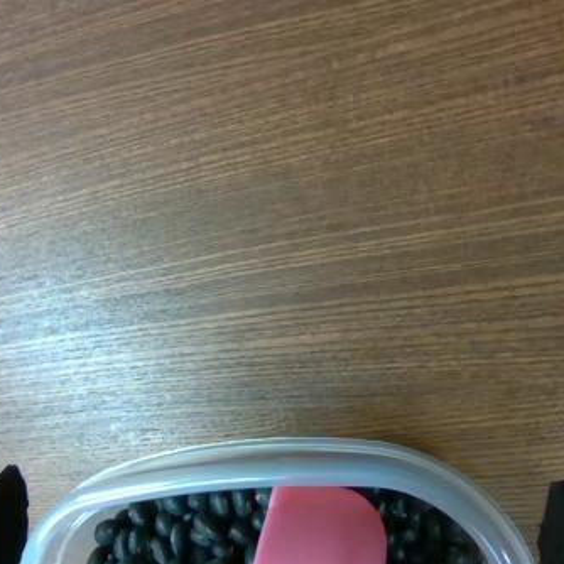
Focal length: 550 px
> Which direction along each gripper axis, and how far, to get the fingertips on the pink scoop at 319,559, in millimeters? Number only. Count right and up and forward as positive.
(7, -52, 33)
